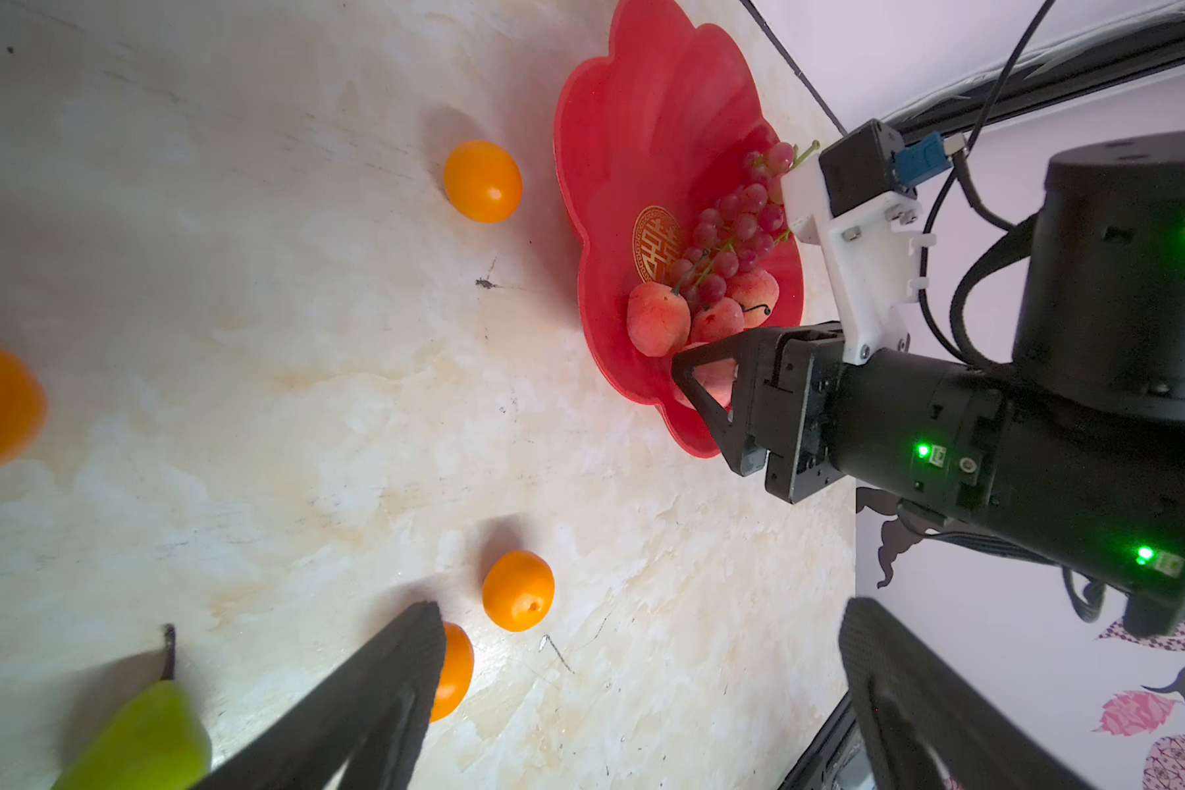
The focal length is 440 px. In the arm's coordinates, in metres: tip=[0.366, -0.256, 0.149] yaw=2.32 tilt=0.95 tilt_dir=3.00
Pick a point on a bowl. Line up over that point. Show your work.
Bowl: pixel (657, 103)
Going straight down, the gripper lands at: (395, 524)
Error right in the picture ≈ 0.143 m
Error up in the picture ≈ 0.230 m
Picture right, in the arm's axes = (cos(yaw), sin(yaw)) = (cos(2.32), sin(2.32)) = (-0.681, 0.732)
Picture up, in the arm's axes = (-sin(yaw), cos(yaw)) = (-0.732, -0.681)
Move = error right * picture right + error up * picture up = 0.143 * (-0.681, 0.732) + 0.230 * (-0.732, -0.681) = (-0.266, -0.052) m
Goal = tip + move = (0.366, -0.256) + (-0.266, -0.052) = (0.100, -0.308) m
Distance to move = sqrt((-0.266)^2 + (-0.052)^2) = 0.271 m
Lined up to begin with (within 0.02 m)? 0.271 >= 0.02, so no
